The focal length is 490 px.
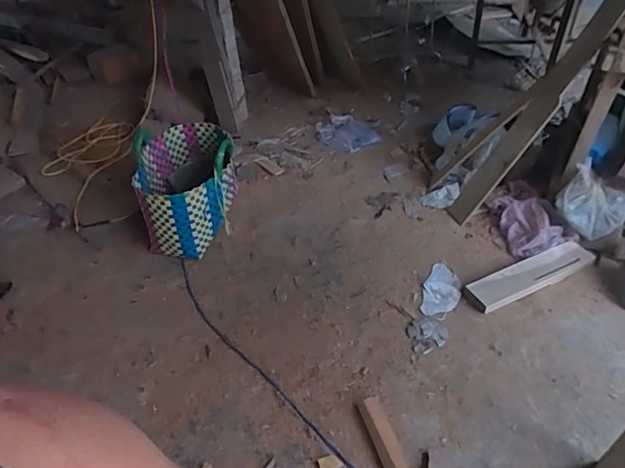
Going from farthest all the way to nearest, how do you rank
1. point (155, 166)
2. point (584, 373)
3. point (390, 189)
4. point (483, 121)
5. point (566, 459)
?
1. point (483, 121)
2. point (390, 189)
3. point (155, 166)
4. point (584, 373)
5. point (566, 459)

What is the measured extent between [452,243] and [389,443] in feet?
2.878

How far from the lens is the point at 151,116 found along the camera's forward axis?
8.150 feet

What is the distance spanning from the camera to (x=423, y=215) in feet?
6.627

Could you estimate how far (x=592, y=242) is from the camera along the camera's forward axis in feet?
6.019

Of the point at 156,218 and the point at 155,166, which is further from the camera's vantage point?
the point at 155,166

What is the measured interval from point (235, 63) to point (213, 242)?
102.1 cm

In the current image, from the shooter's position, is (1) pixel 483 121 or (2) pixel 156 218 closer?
(2) pixel 156 218

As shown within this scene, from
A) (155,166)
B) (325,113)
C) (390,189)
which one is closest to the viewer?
(155,166)

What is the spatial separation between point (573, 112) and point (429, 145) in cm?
67.7

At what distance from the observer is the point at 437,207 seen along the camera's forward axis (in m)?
2.037

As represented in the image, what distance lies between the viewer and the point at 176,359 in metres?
1.501

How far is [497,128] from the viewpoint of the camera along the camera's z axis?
1.922 metres

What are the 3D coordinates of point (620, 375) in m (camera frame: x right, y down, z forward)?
(0.875, 0.403, 1.444)

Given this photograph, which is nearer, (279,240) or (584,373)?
(584,373)

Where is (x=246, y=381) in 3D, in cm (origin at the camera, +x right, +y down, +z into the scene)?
(-19.7, 44.1, 144.0)

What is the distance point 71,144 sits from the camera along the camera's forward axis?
2625 mm

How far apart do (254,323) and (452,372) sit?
62.9 cm

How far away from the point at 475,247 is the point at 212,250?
1.001 meters

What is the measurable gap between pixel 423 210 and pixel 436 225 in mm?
98

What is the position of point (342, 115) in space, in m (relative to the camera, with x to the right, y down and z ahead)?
(0.164, -0.657, 2.700)

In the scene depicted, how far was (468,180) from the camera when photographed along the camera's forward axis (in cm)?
204.8

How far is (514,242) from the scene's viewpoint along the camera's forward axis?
184.8 centimetres
